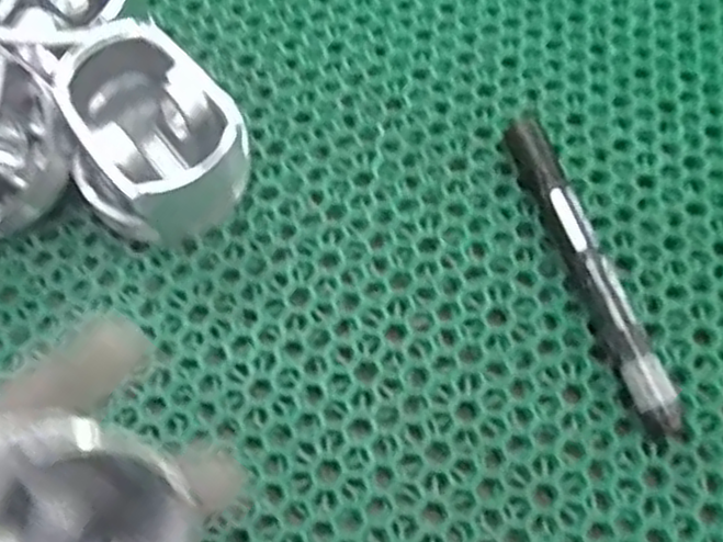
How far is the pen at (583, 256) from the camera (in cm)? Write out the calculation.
Opposite edges: (512, 120), (673, 435)
Actual size parallel to the image plane ≈ 14.5 cm
Apparent size = √((673 - 512)² + (435 - 120)²) = 354 px
Focal length ≈ 760 px
Distance = focal length × actual size / apparent size = 760 × 14.5 / 354 = 31.1 cm
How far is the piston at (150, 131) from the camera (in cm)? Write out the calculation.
Opposite edges: (150, 23), (150, 244)
Actual size parallel to the image plane ≈ 9.3 cm
Apparent size = 244 - 23 = 221 px
Distance = focal length × actual size / apparent size = 760 × 9.3 / 221 = 32.0 cm
